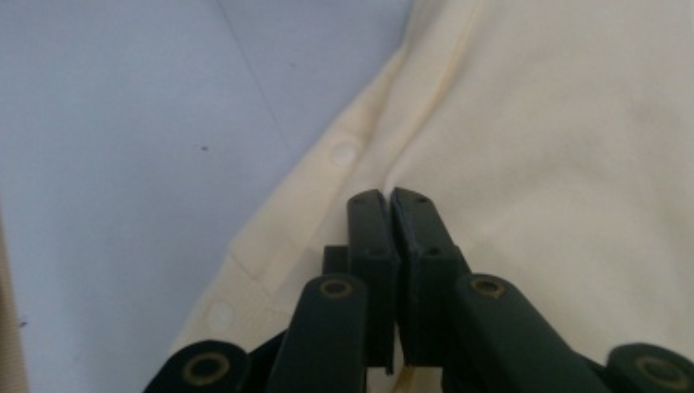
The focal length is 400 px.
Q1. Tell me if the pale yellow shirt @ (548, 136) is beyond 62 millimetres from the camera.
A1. Yes.

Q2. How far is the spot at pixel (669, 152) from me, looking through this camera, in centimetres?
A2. 11.0 centimetres.

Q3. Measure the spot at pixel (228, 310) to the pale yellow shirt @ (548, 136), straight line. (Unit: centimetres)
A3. 11.1 centimetres.

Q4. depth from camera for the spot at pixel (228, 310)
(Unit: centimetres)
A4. 12.6 centimetres.

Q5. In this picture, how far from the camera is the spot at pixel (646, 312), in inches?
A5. 3.7 inches.

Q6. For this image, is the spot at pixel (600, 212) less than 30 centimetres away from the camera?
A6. Yes.

